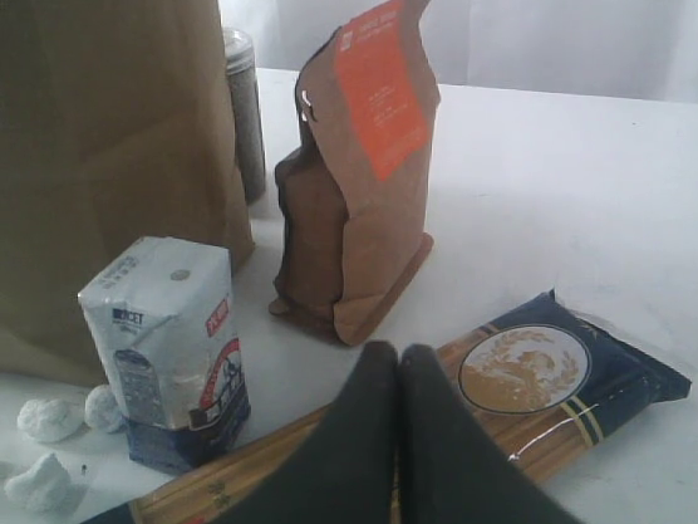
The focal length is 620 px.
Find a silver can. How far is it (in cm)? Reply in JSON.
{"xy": [245, 113], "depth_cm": 46.9}
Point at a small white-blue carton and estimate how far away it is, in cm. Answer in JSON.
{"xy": [168, 352], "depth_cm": 24.6}
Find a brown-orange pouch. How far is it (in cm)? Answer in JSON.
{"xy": [358, 163], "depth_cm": 31.9}
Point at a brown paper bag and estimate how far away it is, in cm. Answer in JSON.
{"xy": [101, 138], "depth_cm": 28.0}
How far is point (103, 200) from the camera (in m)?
0.292
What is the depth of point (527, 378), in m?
0.313
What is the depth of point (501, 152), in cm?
59.6
